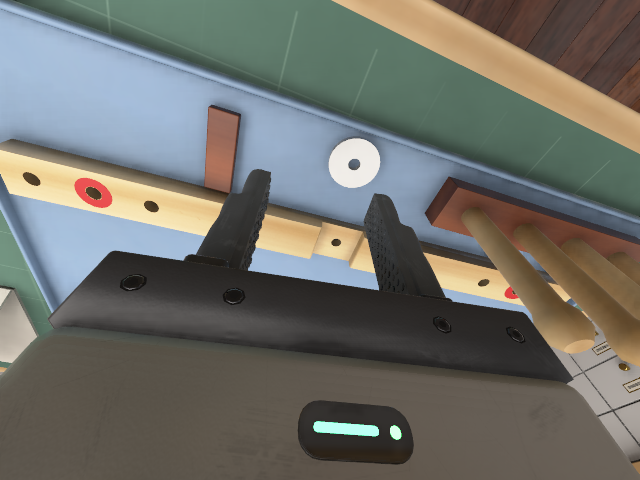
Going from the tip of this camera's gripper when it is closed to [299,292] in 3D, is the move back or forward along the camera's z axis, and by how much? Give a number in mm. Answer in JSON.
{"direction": "back", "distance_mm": 87}

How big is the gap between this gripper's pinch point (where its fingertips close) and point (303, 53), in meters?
0.092

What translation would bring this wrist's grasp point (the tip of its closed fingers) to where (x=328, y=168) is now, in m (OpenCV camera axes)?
(0.006, -0.031, 0.054)

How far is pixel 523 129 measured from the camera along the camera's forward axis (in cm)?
19.2

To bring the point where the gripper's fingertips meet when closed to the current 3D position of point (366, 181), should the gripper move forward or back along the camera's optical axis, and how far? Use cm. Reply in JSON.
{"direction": "forward", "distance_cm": 5.5}

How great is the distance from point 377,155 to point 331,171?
35 millimetres

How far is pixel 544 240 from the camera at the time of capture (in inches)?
7.73

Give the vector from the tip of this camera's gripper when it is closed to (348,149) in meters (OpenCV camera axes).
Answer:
(0.020, -0.041, 0.040)

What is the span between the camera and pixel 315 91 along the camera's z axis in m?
0.177

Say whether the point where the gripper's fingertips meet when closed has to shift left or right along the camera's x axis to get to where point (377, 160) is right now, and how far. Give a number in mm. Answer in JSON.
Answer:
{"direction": "right", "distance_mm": 42}

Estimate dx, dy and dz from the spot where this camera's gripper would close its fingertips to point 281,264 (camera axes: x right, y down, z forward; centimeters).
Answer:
(-3.9, 4.8, 11.7)

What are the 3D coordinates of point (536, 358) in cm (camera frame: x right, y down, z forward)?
(5.2, 2.9, 6.4)

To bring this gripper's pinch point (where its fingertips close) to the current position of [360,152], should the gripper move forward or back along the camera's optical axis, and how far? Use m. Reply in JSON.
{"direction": "forward", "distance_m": 0.041}

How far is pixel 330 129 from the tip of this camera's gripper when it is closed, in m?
0.065

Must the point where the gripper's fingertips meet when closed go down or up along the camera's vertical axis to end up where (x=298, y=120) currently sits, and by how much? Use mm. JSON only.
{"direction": "up", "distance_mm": 58}

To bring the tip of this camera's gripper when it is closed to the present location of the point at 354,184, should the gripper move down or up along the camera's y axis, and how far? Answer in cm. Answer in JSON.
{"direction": "up", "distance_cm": 1.9}

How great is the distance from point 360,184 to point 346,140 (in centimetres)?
3.6

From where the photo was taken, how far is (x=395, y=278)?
0.341ft

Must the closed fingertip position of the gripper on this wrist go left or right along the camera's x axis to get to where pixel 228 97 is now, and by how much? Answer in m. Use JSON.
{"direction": "left", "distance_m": 0.060}

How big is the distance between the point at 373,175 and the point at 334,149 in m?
0.036
